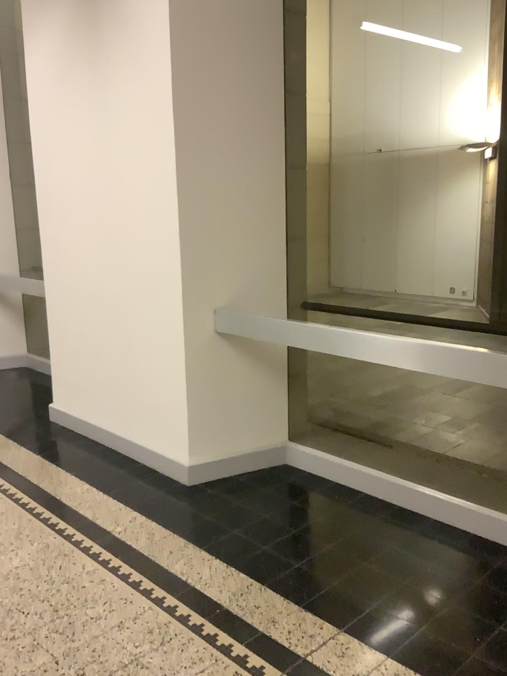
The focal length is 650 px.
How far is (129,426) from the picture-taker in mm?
3982

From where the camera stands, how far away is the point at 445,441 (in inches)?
160

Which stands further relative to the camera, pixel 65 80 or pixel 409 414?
pixel 409 414

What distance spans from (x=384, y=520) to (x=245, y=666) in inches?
45.5

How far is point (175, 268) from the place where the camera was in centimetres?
337

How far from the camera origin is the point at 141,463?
3832 mm

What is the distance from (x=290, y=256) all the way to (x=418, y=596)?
1868 millimetres

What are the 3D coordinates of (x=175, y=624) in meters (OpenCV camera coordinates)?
(-0.28, 1.04, 2.38)

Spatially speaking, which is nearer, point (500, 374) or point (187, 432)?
point (500, 374)

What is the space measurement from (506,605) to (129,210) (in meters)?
2.67

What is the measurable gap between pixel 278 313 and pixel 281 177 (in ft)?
2.45

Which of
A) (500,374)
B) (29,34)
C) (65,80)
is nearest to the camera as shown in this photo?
(500,374)

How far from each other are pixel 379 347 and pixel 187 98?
158cm

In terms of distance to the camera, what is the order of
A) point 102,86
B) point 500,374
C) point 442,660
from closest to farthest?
point 442,660
point 500,374
point 102,86

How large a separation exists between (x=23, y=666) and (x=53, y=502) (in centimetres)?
123

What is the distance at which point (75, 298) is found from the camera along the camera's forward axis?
4262 mm

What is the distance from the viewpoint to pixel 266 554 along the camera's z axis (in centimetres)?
282

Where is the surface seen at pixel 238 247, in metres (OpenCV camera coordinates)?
(-0.08, -0.49, 3.51)

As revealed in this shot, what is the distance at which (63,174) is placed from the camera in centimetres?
414

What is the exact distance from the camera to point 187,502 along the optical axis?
3.32 metres

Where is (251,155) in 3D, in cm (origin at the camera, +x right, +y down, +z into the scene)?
(-1, -97, 344)

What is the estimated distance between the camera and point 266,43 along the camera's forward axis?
3.36 m
